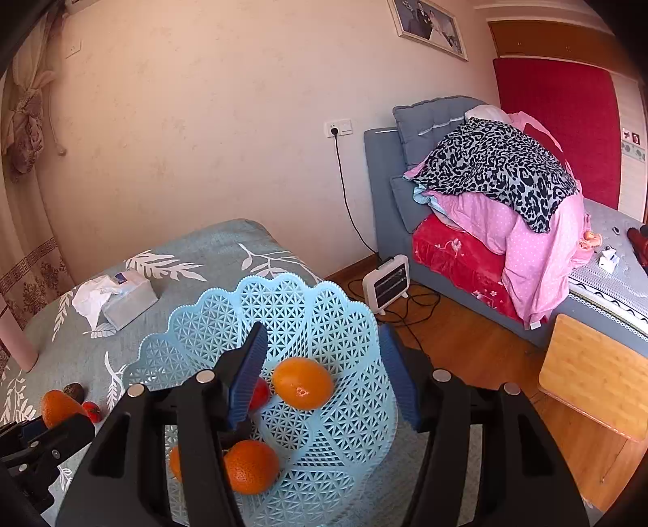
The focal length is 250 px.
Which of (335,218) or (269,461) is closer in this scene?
(269,461)

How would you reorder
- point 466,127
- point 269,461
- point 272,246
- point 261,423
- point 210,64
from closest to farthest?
1. point 269,461
2. point 261,423
3. point 272,246
4. point 210,64
5. point 466,127

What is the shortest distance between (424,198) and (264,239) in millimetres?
1035

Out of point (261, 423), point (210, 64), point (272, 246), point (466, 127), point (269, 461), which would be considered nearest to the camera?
point (269, 461)

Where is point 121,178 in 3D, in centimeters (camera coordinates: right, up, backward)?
(-84.9, 37.3, -75.8)

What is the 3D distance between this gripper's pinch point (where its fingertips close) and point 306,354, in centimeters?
7.8

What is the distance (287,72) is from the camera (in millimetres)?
949

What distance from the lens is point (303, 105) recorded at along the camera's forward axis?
106.4cm

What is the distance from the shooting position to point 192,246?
0.47 meters

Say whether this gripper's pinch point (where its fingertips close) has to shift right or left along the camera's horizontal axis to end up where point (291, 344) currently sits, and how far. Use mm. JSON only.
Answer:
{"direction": "left", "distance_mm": 27}

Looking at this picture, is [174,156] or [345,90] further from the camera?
[345,90]

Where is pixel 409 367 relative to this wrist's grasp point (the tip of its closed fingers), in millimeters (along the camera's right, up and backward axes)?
(31, 0, 48)

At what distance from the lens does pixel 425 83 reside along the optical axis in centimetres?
137.7

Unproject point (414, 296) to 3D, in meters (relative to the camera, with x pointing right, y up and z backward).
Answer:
(0.526, -0.176, -1.341)

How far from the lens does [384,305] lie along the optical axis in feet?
4.17

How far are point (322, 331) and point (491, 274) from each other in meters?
1.04

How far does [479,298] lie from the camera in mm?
1024

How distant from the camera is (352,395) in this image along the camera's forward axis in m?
0.15

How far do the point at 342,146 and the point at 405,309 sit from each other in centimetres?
95.2

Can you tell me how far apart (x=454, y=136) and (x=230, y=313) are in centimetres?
147.7

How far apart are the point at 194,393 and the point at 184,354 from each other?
17.0cm

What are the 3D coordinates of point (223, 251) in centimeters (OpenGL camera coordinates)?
(-18.2, 2.7, -44.1)

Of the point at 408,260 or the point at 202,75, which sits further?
the point at 408,260

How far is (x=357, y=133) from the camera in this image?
1.27 meters

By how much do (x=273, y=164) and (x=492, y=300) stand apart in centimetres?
121.2

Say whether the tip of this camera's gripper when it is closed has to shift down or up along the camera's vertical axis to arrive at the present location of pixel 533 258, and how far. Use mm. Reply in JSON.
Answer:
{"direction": "up", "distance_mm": 66}

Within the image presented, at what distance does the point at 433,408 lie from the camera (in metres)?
0.06
